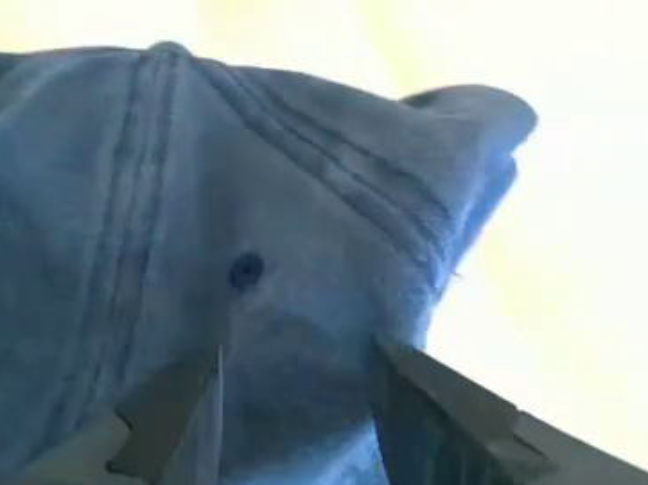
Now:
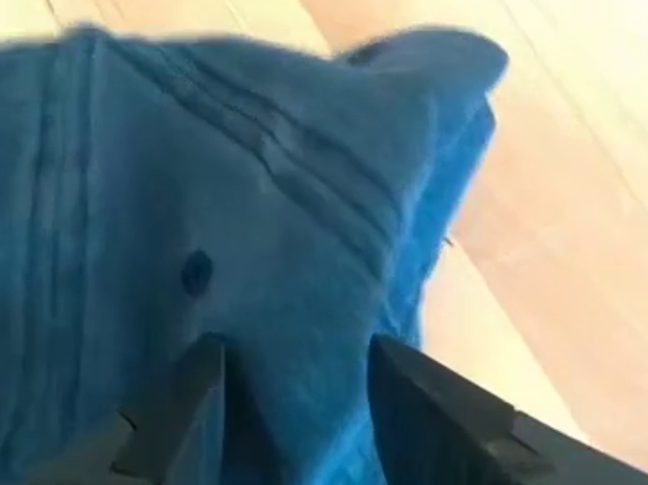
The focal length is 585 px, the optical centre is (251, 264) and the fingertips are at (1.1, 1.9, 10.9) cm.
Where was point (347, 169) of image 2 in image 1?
[415, 196]
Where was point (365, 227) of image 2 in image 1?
[428, 246]
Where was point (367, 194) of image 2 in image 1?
[431, 219]
